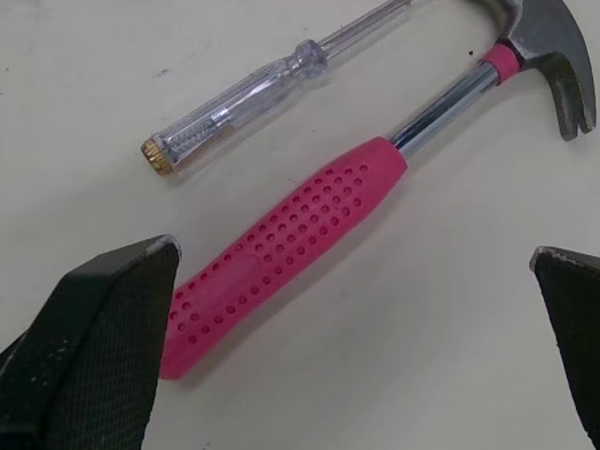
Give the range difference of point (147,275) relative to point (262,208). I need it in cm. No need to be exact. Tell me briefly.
Approximately -9 cm.
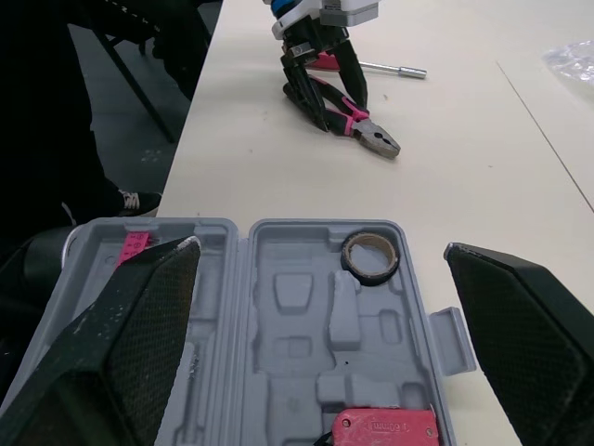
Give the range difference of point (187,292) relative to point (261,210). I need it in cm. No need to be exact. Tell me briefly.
Approximately -22 cm.
